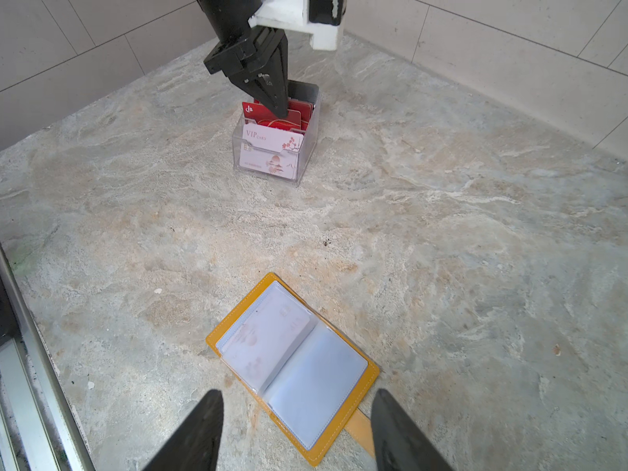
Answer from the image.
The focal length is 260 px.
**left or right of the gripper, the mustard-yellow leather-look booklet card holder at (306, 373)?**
right

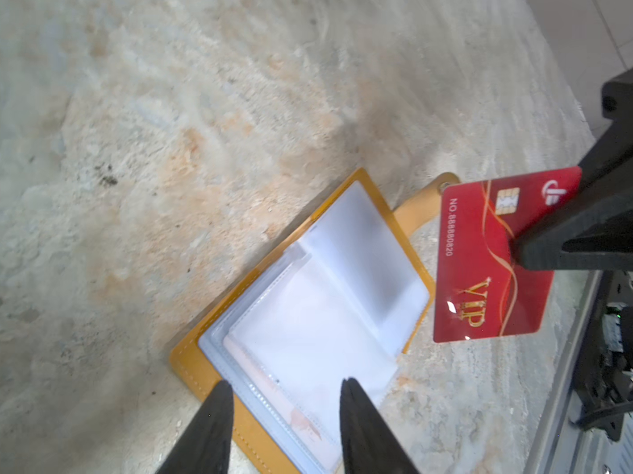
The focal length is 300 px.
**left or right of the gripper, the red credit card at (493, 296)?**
right

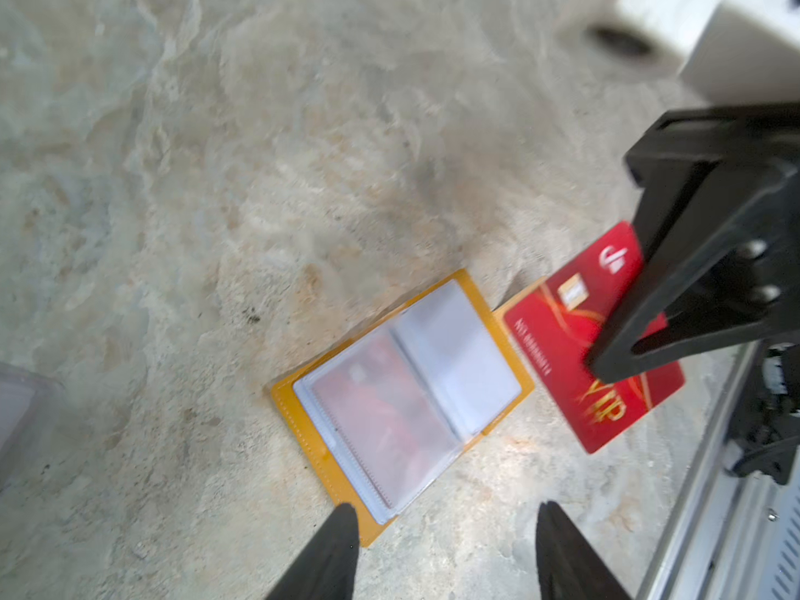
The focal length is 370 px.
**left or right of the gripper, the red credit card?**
right

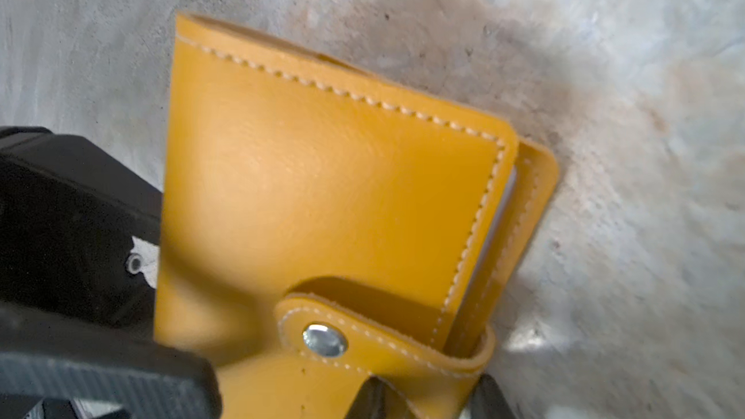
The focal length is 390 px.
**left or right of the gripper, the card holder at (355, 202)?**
left

